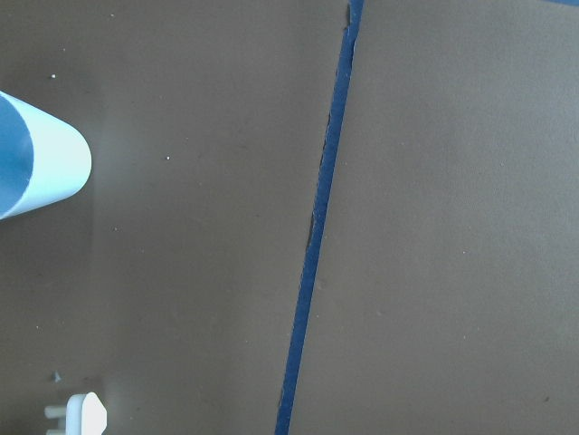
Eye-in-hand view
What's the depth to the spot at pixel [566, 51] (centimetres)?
29.1 centimetres
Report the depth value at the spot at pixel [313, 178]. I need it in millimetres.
302 millimetres
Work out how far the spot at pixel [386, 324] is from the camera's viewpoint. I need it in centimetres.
31.1 centimetres
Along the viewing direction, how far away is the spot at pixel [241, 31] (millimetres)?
294 millimetres
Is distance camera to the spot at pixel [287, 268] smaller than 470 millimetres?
yes
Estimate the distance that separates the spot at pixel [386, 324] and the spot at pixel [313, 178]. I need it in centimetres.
12.1 centimetres
